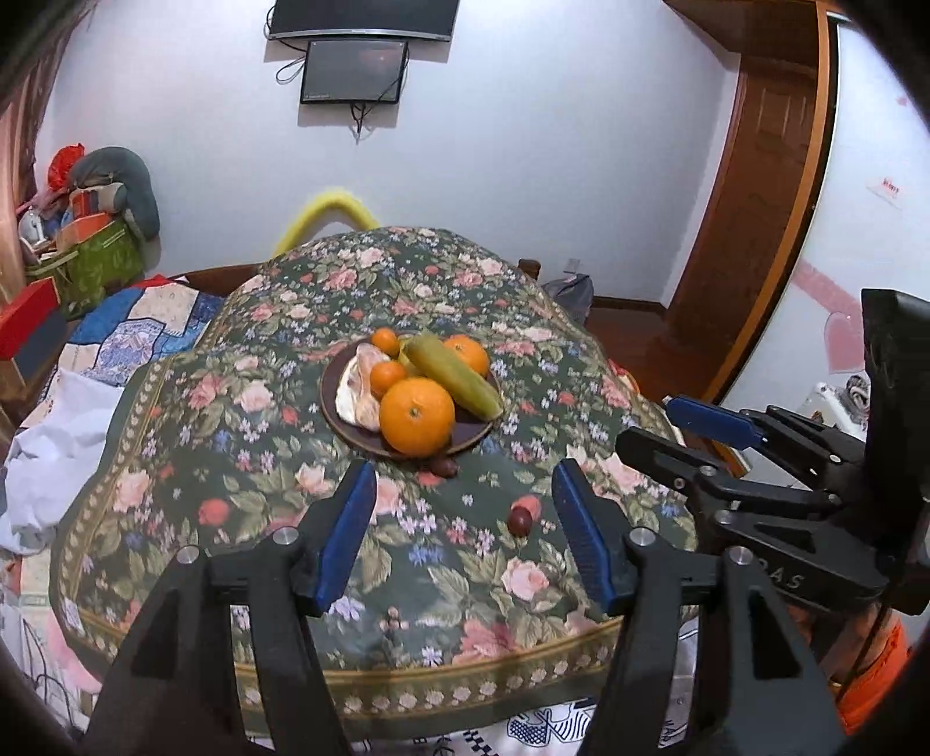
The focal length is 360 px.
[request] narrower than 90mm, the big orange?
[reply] Yes
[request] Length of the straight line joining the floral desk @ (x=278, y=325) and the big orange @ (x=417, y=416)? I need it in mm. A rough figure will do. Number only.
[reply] 367
